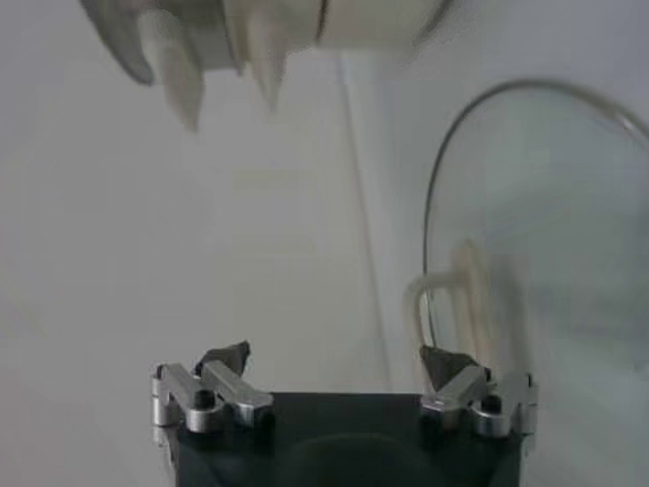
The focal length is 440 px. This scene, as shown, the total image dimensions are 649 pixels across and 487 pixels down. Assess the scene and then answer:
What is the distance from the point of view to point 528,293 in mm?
258

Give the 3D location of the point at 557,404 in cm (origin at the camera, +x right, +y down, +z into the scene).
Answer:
(13.5, 9.3, 25.2)

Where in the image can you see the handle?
(456, 298)

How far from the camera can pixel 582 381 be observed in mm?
228

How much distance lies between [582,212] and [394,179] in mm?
270

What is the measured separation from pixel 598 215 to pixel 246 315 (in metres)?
0.49

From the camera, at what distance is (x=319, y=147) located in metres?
0.64

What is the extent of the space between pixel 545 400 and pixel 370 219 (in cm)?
36.9

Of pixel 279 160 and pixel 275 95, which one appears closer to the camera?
pixel 275 95

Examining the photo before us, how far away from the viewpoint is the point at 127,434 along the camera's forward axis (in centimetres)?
59.4

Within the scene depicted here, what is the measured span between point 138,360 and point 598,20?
0.62 meters

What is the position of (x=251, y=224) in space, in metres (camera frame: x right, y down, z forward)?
(-0.105, -0.028, 0.626)

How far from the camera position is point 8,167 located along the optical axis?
23.51 inches

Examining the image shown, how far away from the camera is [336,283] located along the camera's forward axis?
63.3 centimetres

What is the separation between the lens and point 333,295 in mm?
631

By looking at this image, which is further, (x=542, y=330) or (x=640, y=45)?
(x=542, y=330)

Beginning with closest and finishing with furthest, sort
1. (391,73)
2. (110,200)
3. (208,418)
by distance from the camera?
(208,418)
(391,73)
(110,200)

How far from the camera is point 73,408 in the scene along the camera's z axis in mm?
589
